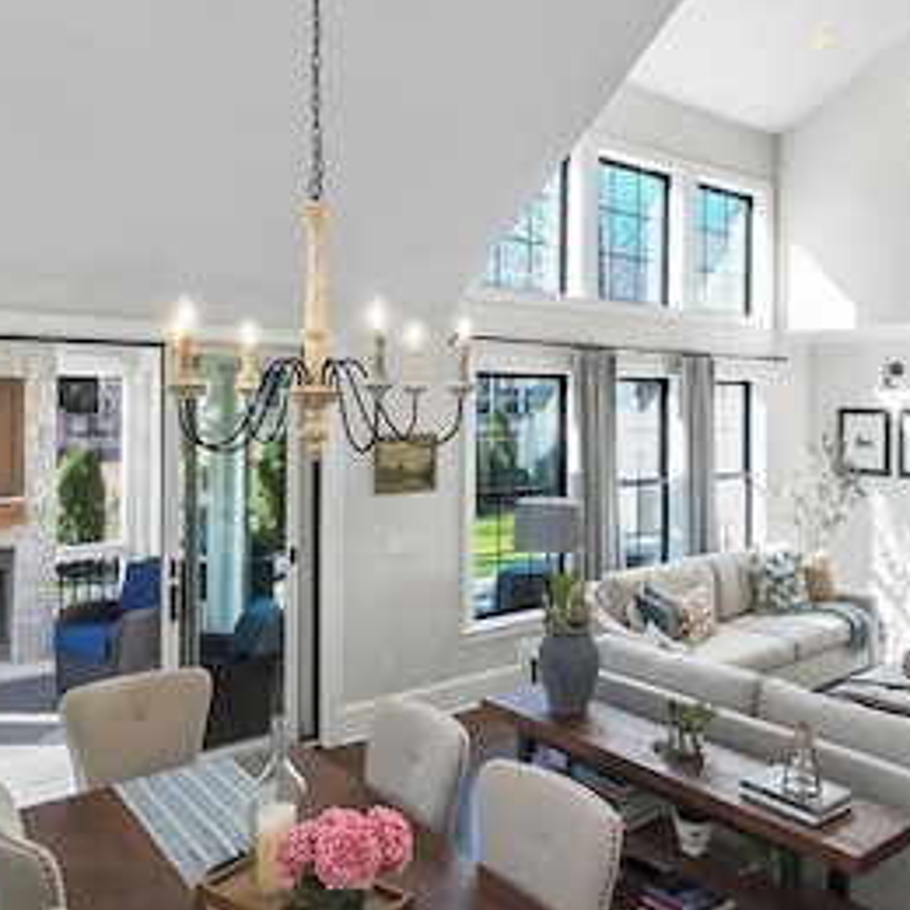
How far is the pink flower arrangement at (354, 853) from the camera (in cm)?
189.7
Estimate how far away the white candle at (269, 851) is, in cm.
205.9
